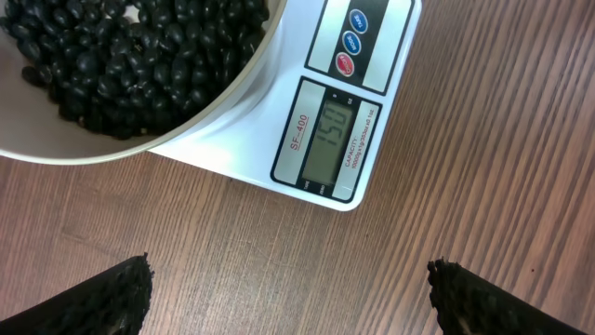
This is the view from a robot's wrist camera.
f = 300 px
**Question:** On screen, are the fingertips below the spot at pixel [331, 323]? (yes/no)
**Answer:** No.

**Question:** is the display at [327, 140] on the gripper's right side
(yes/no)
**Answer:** Yes.

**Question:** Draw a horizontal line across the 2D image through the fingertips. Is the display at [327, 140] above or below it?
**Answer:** Above.

